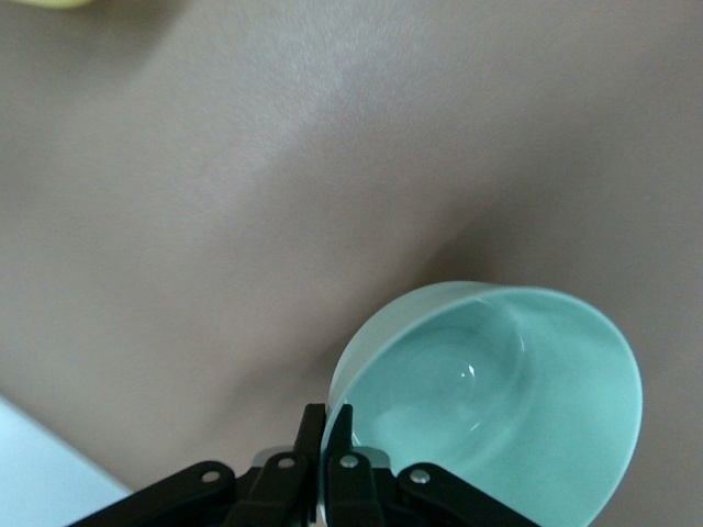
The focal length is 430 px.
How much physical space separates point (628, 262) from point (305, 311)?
137mm

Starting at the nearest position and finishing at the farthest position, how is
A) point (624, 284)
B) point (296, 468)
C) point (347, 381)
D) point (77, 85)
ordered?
point (296, 468) < point (347, 381) < point (77, 85) < point (624, 284)

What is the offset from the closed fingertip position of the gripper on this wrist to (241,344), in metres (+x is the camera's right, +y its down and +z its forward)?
(-0.041, -0.028, 0.029)

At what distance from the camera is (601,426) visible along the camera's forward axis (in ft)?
0.526

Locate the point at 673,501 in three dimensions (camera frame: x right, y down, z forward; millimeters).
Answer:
(162, 118, 215)

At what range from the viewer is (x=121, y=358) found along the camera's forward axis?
19.7 cm

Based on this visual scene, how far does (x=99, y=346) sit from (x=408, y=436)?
0.149 m

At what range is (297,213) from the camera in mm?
173

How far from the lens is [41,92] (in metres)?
0.159

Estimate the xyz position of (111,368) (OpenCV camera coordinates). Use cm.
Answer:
(-11.5, 4.7, 19.9)

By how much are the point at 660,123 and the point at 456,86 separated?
3.07 inches

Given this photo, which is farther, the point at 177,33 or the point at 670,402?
the point at 670,402

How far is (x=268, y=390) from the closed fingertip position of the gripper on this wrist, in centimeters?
4.8

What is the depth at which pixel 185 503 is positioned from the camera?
0.099 meters

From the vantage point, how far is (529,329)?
0.583 ft

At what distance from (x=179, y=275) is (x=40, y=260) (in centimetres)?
6.1

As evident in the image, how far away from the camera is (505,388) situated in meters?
0.191

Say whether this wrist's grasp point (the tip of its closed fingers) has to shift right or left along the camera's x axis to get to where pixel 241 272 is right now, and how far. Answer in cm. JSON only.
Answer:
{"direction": "left", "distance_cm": 3.8}

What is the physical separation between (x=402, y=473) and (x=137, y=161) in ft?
0.487

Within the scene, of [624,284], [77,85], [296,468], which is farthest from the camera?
[624,284]

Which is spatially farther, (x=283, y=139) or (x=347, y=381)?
(x=283, y=139)

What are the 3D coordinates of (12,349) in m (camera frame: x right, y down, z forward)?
(-0.160, 0.038, 0.197)

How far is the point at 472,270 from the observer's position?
17.9 cm

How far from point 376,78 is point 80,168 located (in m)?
0.122

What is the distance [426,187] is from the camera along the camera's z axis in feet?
0.550

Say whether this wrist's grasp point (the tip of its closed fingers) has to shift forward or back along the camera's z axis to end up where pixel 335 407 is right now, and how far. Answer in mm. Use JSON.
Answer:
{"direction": "back", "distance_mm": 29}

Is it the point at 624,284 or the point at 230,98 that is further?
the point at 624,284
